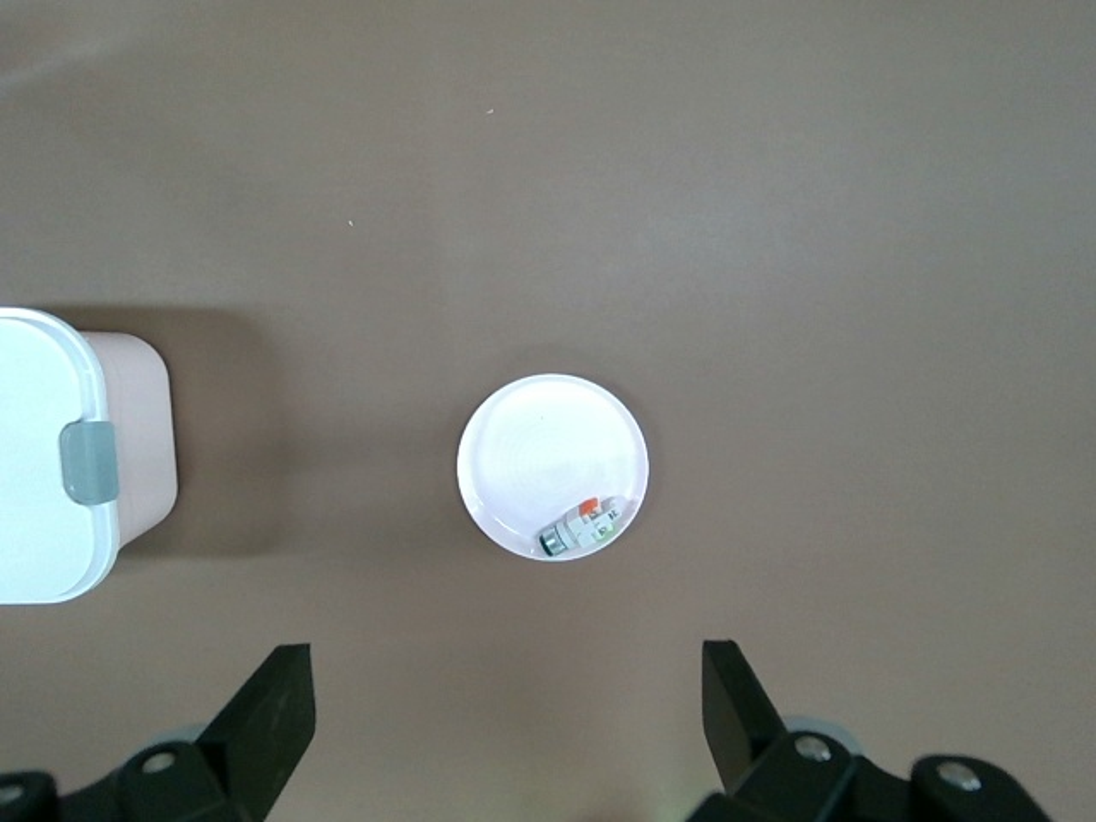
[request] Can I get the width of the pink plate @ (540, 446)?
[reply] About 0.186 meters
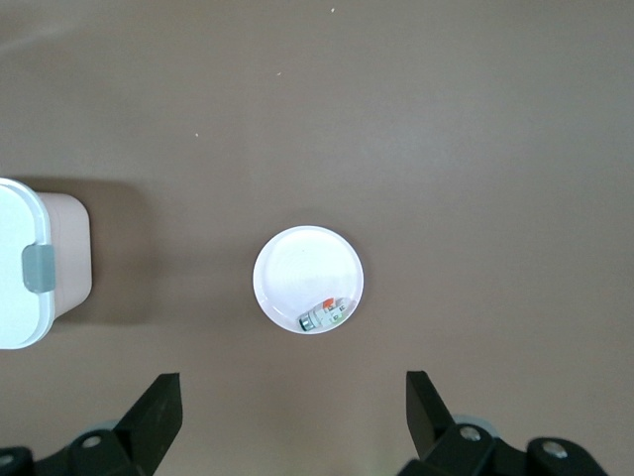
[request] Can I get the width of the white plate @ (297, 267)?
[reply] About 0.186 meters
